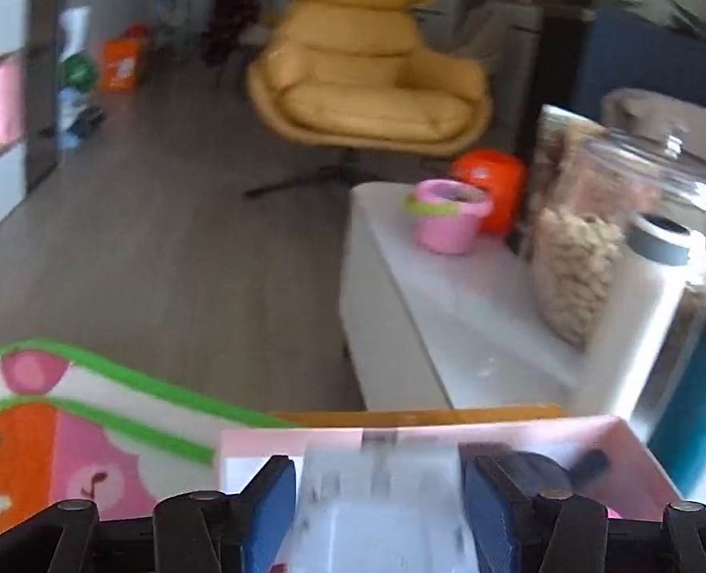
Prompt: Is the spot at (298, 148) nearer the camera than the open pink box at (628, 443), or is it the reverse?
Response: open pink box at (628, 443)

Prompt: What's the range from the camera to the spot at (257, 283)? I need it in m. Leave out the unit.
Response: 1.60

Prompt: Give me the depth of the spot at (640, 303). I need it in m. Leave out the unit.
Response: 0.48

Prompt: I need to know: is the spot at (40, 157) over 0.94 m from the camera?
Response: yes

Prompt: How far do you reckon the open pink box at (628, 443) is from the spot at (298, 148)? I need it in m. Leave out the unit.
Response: 2.62

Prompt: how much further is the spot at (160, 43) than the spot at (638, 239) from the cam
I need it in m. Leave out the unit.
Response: 4.11

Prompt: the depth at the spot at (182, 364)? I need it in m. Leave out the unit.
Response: 1.24

